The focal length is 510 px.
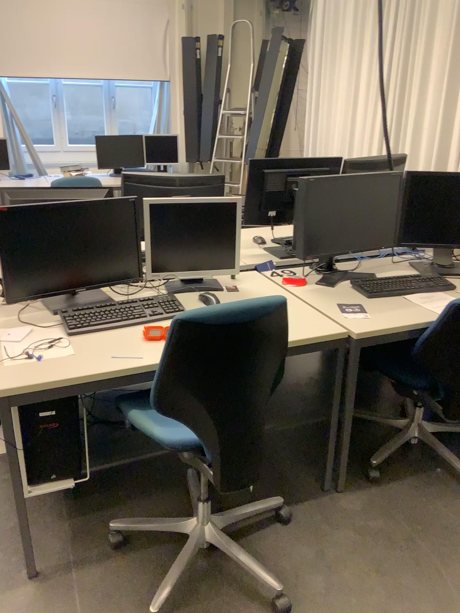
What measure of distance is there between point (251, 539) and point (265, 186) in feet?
5.77

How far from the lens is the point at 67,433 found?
186cm

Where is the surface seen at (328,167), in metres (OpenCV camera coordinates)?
(0.56, -0.74, 2.86)

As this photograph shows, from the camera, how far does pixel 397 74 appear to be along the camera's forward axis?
3428 millimetres

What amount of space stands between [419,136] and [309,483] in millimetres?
2341

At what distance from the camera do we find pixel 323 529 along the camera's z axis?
1.93 metres

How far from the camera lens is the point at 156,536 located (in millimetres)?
1866

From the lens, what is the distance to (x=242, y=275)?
2.47m

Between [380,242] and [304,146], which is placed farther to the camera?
[304,146]

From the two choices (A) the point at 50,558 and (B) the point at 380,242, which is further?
(B) the point at 380,242

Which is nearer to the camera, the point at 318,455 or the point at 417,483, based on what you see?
the point at 417,483

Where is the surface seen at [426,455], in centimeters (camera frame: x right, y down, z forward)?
(90, 71, 233)

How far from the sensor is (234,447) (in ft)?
4.69

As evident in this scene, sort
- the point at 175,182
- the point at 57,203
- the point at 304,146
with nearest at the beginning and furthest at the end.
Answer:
the point at 57,203 < the point at 175,182 < the point at 304,146

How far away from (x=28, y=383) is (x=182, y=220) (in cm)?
97

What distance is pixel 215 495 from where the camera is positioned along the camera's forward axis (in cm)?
198

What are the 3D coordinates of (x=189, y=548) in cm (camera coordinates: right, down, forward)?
(-13, 81, 166)

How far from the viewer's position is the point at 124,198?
2109 millimetres

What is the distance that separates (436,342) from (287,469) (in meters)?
0.84

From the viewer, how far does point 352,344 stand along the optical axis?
1906mm

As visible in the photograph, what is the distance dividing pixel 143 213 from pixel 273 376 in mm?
985

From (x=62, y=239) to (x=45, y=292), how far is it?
0.72 ft

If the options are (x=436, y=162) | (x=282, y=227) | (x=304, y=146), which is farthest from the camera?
(x=304, y=146)
